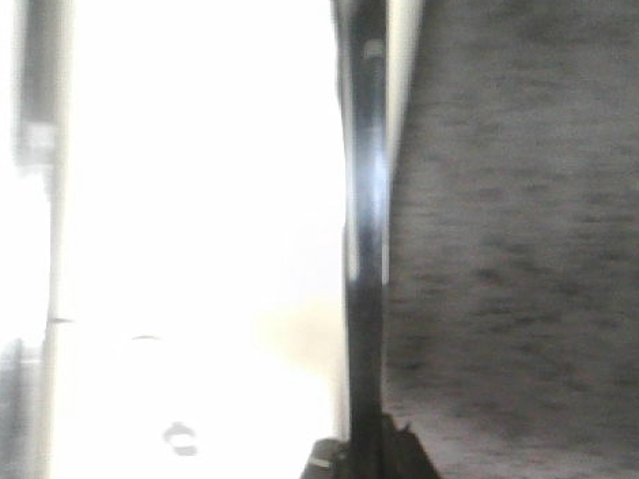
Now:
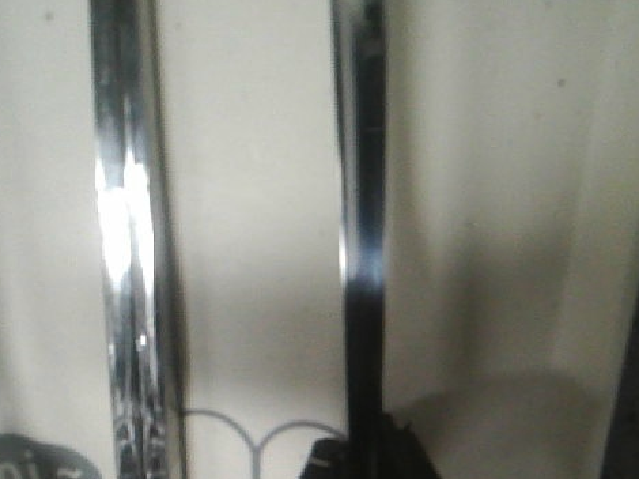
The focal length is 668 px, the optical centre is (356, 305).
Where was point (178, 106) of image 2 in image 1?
[85, 90]
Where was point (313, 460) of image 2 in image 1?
on the gripper
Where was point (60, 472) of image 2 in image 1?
out of view
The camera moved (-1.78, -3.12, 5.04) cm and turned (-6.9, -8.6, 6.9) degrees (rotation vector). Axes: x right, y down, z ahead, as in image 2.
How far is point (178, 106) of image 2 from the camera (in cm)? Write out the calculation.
Same point in image 1: (85, 90)
Lens distortion: small
Corrected for the turn = (85, 90) rotated by (6.9, 8.6, -6.9) degrees = (159, 40)
Parallax in y = 40 - 106 = -66 px
Pixels from centre = 40 - 305 = -265 px
Depth = (focal length * move down - pixels from centre * move ahead) / parallax = (668 * (-3.12) - (-265) * 5.04) / (-66) = (-2084.16 - (-1335.6)) / (-66) = -748.56 / (-66) = 11.3 cm
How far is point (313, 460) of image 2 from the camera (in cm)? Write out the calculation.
Same point in image 1: it moves with the camera, so can't triangulate
Depth by eye ≈ 10.4 cm
